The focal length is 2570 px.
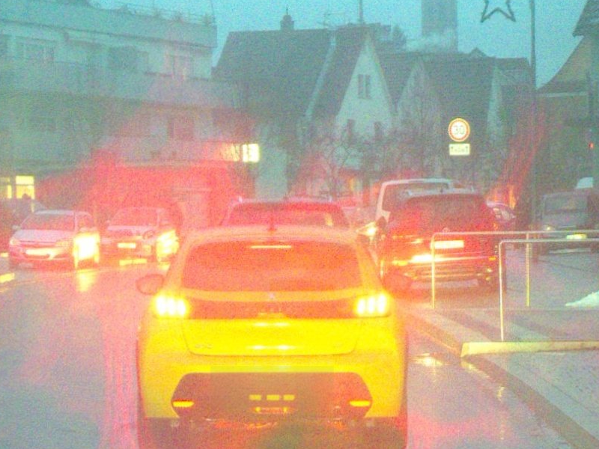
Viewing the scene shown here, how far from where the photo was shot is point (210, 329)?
1550 cm

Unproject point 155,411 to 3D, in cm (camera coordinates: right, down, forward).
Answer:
(-86, 111, 1540)

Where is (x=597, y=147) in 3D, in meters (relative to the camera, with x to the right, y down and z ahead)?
(7.96, -2.06, 68.52)

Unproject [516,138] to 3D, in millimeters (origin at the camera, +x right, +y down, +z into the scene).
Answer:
(5805, -2306, 68722)

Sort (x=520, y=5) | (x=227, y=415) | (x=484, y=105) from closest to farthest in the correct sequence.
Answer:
(x=227, y=415) → (x=520, y=5) → (x=484, y=105)

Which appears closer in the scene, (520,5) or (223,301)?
(223,301)

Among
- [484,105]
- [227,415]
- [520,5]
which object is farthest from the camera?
[484,105]

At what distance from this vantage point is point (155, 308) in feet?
50.5

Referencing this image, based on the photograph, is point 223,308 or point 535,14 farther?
point 535,14

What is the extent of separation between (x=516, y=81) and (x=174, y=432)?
2120 inches

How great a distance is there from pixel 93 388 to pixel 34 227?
4835 centimetres

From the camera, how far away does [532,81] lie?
68603 mm

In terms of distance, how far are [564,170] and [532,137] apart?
4.07ft

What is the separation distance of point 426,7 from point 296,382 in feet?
177

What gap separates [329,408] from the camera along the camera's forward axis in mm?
15370

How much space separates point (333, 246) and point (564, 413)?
382 cm

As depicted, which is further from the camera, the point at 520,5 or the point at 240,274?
the point at 520,5

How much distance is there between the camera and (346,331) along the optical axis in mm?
15410

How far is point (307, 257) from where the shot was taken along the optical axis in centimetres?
1583

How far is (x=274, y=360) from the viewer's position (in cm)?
1539

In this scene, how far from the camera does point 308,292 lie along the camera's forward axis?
50.6ft

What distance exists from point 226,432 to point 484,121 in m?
53.7

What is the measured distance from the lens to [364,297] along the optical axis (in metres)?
15.6
